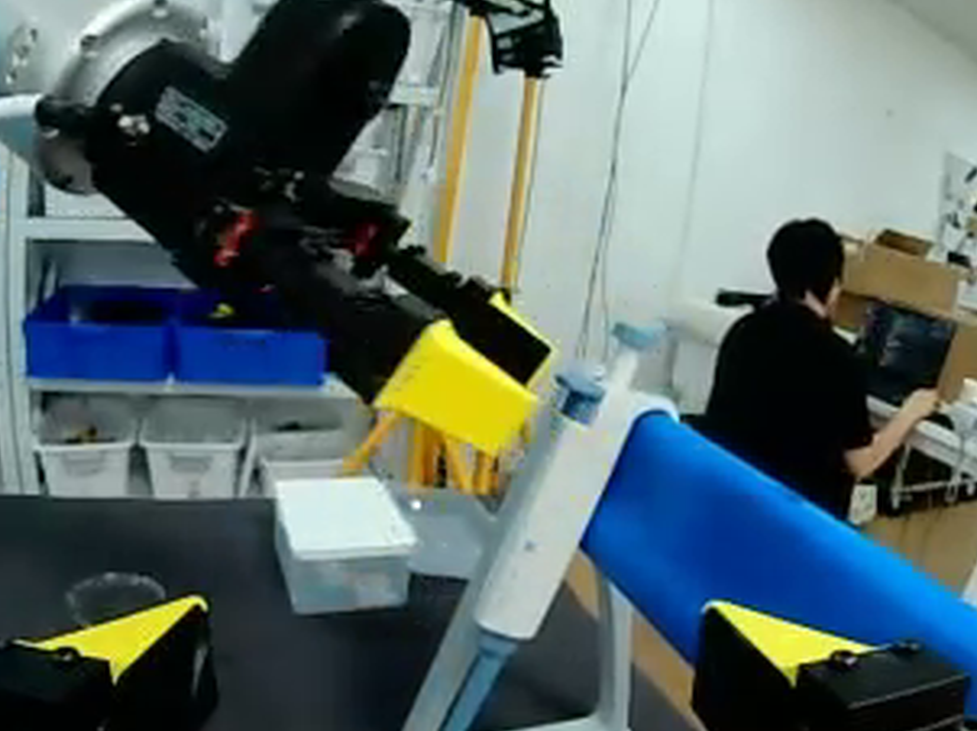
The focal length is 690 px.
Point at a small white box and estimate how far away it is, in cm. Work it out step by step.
Location: (344, 538)
Edges: (276, 548), (415, 537)
Apparent size = sqrt((415 - 276)^2 + (548 - 537)^2) = 139 px
Physical size: about 11.6 cm
Depth = focal length * physical size / apparent size = 690 * 11.6 / 139 = 57.6 cm
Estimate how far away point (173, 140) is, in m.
0.208
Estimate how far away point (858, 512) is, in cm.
251.1
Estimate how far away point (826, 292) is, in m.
1.520
